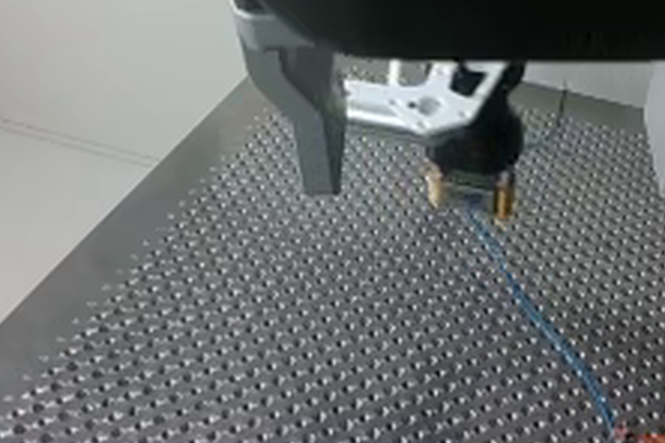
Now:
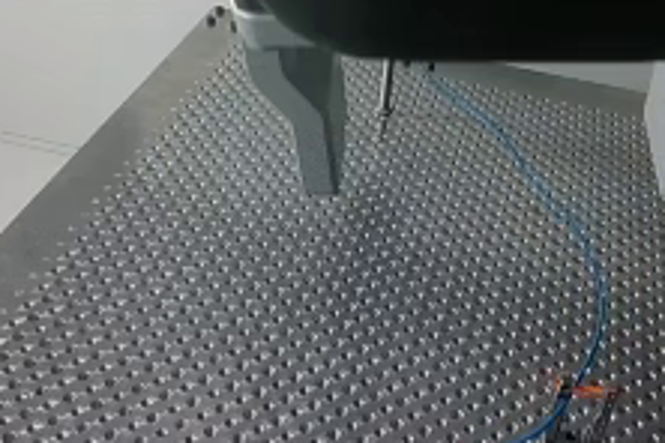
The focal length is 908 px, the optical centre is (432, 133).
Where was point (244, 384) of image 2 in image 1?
[304, 408]
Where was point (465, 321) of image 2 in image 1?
[530, 357]
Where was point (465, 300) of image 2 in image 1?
[531, 335]
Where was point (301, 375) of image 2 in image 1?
[361, 402]
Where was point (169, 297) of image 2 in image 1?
[235, 315]
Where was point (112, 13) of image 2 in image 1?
[197, 31]
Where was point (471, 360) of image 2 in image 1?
[534, 397]
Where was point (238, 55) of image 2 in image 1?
hidden
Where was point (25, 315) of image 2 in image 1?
[96, 327]
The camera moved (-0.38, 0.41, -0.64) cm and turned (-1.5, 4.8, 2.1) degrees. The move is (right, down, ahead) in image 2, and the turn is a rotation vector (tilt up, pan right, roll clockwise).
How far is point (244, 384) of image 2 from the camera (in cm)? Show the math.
Same point in image 1: (304, 408)
Lens distortion: small
Corrected for the turn = (304, 408) rotated by (1.5, -4.8, -2.1) degrees = (237, 392)
Parallax in y = 392 - 384 = 8 px, too small to triangulate
Depth by eye: about 65.0 cm
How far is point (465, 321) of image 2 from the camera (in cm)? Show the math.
Same point in image 1: (530, 357)
Lens distortion: small
Corrected for the turn = (530, 357) rotated by (1.5, -4.8, -2.1) degrees = (461, 328)
Parallax in y = 328 - 321 = 7 px, too small to triangulate
Depth by eye: about 73.0 cm
